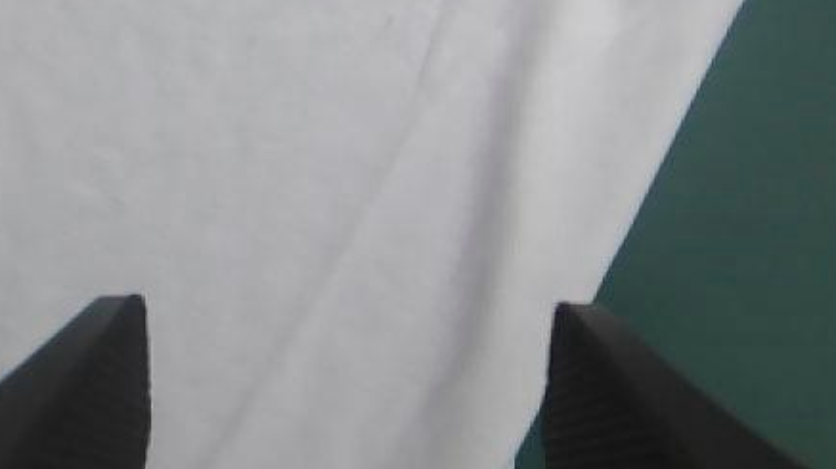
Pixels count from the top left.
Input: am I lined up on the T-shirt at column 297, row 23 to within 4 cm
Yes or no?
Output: yes
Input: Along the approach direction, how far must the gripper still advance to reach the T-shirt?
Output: around 21.2 cm
